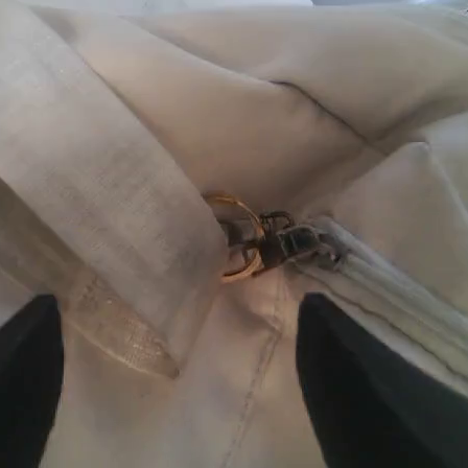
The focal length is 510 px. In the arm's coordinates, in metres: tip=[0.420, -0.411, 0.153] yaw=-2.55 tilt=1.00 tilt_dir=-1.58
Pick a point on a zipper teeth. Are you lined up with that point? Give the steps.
Zipper teeth: at (428, 311)
Going straight down, the gripper lands at: (103, 344)
Gap right in the image ≈ 0.066 m
Gap up in the image ≈ 0.009 m
Image right, in the arm's axes = (cos(yaw), sin(yaw)) = (cos(-2.55), sin(-2.55)) = (-0.830, -0.558)
Image up, in the arm's axes = (-sin(yaw), cos(yaw)) = (0.558, -0.830)
Move = gap right × image right + gap up × image up = 0.066 × (-0.830, -0.558) + 0.009 × (0.558, -0.830) = (-0.050, -0.044) m
Goal = tip + move = (0.420, -0.411) + (-0.050, -0.044) = (0.370, -0.455) m
Distance to move = √((-0.050)² + (-0.044)²) = 0.067 m
Lined up (within 0.02 m)? 0.067 ≥ 0.02, so no
